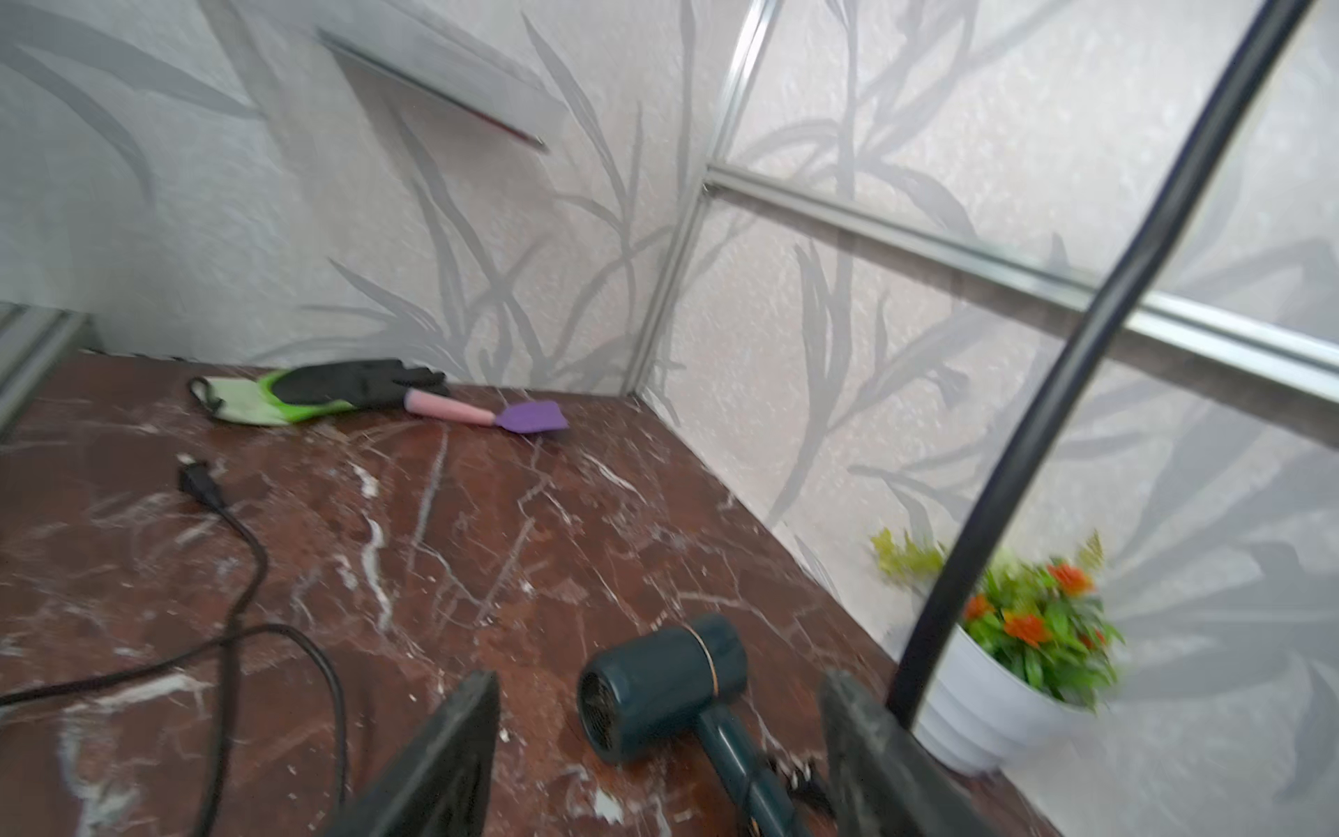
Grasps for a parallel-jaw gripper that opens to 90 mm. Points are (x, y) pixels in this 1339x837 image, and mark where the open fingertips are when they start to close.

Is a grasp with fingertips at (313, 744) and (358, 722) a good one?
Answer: Yes

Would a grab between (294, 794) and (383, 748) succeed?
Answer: Yes

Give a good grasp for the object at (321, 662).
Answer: [[303, 736], [358, 709]]

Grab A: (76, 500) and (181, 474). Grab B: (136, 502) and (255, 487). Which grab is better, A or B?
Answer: B

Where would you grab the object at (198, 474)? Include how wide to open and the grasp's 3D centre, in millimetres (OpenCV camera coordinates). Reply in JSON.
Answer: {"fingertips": [[171, 503], [233, 489]], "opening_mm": 37, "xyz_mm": [-356, 55, 370]}

